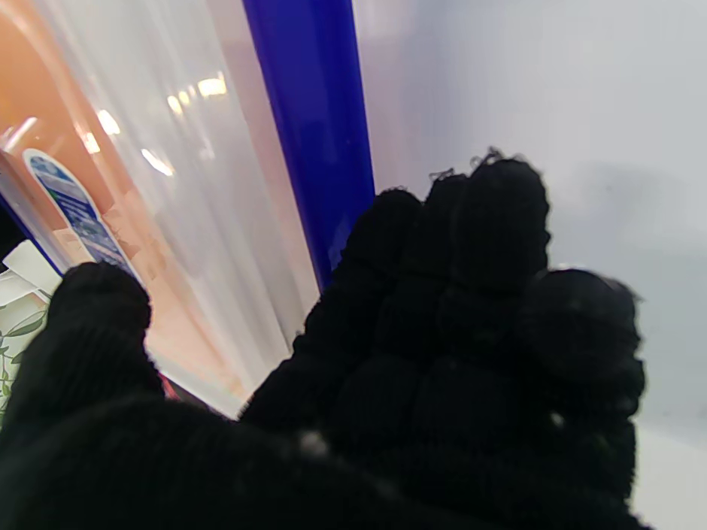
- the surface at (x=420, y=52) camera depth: 5 inches
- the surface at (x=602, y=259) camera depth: 5 inches
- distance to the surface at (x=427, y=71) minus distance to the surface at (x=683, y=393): -1 inch
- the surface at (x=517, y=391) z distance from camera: 3 inches
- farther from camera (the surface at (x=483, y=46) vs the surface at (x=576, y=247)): The surface at (x=576, y=247)
